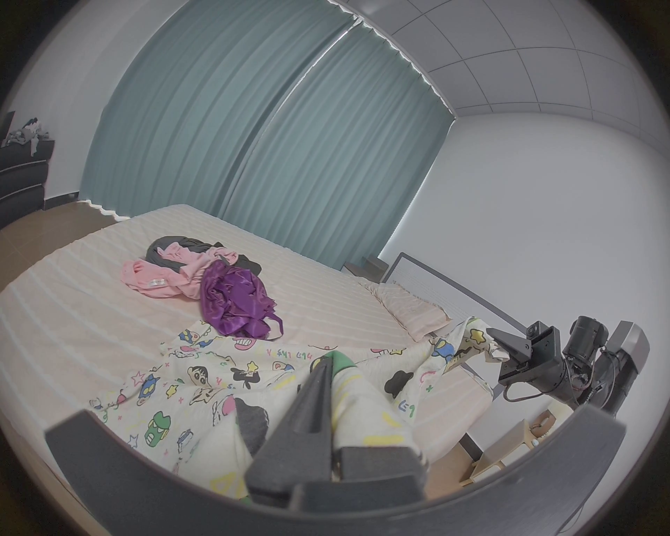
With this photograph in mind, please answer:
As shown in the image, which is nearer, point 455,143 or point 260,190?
point 260,190

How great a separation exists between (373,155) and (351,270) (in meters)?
1.208

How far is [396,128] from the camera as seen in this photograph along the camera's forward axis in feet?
5.021

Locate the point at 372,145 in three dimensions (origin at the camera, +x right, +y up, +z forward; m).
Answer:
(0.373, 1.202, 1.540)

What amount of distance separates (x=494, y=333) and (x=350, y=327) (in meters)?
0.638

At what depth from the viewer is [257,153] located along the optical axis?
1.237 metres

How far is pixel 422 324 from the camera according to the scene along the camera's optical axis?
1083mm

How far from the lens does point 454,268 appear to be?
4.256 ft

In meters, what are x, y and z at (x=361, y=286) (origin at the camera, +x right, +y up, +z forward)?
(0.230, -0.153, 1.489)

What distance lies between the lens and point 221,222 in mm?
1117

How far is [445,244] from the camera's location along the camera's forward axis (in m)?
1.445

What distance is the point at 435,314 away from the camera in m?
1.179

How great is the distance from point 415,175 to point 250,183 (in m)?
1.766

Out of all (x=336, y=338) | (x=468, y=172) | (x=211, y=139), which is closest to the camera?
(x=336, y=338)

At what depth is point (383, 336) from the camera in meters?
0.846

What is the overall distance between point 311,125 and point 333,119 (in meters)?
0.209

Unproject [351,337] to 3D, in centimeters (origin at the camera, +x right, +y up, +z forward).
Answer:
(6.9, -27.3, 68.3)

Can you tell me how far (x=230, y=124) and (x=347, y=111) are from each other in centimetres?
101.1

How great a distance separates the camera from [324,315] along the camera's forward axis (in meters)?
0.746

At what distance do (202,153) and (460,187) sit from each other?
231.9 cm

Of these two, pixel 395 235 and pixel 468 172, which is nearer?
pixel 468 172

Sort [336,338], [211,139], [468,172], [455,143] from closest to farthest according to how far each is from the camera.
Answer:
[336,338] → [211,139] → [468,172] → [455,143]

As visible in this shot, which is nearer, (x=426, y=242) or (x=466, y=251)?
(x=466, y=251)
